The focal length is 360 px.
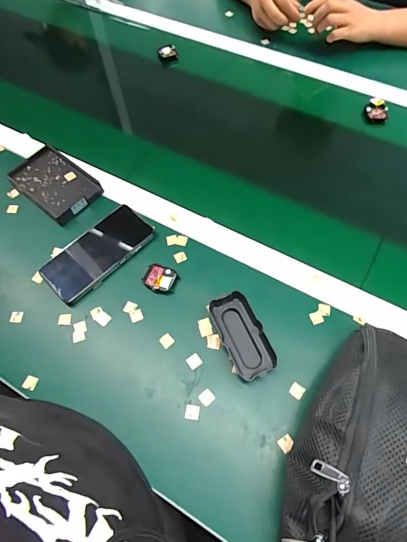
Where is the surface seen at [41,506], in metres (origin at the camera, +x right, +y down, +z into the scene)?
(-0.115, 0.167, 0.254)

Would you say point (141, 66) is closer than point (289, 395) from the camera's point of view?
No

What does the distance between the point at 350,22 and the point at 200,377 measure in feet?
2.377

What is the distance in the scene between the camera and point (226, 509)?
1.252 ft

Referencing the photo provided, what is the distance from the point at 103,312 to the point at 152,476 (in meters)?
0.212

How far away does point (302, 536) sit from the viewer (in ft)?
1.045

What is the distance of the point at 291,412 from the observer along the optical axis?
0.419 meters

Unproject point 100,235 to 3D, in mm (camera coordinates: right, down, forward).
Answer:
(-157, -54, 546)

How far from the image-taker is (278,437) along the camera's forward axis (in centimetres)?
40.8

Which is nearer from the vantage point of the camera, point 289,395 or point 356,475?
point 356,475

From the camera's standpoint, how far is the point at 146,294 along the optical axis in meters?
0.497

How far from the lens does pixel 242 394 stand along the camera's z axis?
0.434 m

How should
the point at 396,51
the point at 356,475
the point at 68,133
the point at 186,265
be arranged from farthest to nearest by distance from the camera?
the point at 396,51 → the point at 68,133 → the point at 186,265 → the point at 356,475

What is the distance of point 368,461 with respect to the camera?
1.034 feet

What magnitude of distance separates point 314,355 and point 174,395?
182mm

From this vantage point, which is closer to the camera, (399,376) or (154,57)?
(399,376)

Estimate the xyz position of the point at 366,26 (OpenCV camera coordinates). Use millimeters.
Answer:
(322, -484, 703)

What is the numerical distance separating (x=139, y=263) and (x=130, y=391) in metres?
0.179

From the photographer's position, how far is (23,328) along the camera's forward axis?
486 mm

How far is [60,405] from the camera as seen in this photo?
1.428 ft

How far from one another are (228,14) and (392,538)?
996 millimetres

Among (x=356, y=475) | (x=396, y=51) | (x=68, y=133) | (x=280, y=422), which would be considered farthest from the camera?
(x=396, y=51)

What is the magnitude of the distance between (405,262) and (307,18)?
1.976ft
